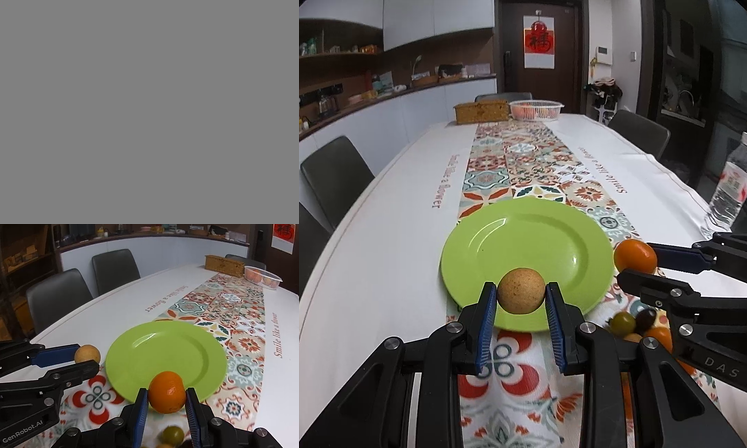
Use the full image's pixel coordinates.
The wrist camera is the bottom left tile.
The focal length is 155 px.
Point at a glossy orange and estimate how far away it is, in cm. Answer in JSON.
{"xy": [167, 392], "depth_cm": 10.5}
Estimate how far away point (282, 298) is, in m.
0.624
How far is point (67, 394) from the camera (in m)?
0.225
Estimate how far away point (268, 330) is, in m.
0.374
